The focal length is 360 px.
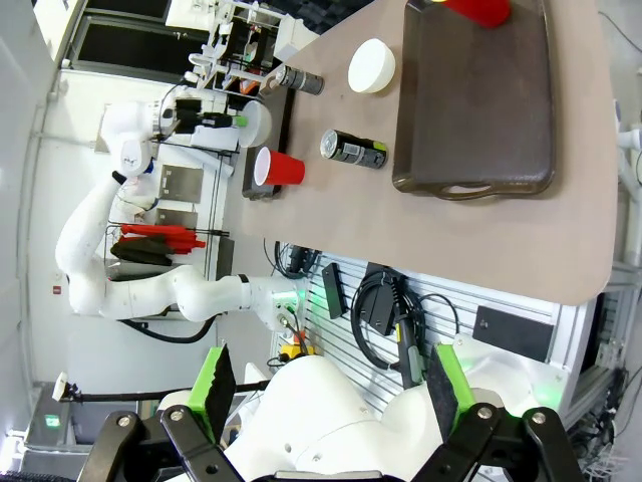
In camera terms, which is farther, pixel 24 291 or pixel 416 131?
pixel 24 291

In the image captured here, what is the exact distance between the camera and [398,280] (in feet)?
2.572

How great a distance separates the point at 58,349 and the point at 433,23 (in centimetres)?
495.4

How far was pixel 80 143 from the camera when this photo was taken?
3521mm

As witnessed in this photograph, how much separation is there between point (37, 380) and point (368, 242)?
4988 mm

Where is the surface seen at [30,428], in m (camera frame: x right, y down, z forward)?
(-3.601, 2.217, 3.032)

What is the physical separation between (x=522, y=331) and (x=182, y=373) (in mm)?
4705

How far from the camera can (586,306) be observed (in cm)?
44.6

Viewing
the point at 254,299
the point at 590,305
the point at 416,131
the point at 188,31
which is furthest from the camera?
the point at 188,31

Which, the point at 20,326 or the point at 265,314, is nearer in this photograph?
the point at 265,314

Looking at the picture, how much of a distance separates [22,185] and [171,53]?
94.55 inches

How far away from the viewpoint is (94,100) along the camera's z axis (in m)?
3.521

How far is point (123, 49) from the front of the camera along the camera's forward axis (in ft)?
11.645

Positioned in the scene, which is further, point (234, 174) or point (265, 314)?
point (234, 174)

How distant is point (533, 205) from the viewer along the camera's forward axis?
1.317 feet

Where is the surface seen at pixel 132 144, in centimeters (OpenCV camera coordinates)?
(-41.9, -23.2, 71.1)

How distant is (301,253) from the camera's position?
1155 millimetres

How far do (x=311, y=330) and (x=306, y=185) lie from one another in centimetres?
46.4

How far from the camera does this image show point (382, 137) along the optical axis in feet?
2.178

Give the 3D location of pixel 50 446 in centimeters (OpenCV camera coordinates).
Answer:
(-318.2, 231.5, 293.8)

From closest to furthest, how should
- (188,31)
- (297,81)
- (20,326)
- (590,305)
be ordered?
(590,305)
(297,81)
(20,326)
(188,31)

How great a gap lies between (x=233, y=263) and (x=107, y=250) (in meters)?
1.506

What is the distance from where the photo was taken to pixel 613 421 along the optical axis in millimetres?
677
